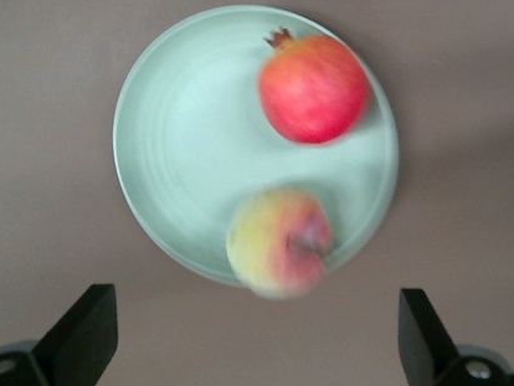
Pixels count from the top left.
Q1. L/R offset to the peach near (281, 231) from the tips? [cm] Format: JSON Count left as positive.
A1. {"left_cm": -0.3}

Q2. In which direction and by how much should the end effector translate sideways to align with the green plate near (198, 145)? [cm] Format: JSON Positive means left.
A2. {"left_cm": 6.9}

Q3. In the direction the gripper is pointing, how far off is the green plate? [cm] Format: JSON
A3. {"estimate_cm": 25.2}

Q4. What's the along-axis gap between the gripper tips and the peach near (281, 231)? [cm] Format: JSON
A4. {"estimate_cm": 20.2}

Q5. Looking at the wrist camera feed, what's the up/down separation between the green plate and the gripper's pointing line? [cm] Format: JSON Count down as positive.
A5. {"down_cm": -1.1}

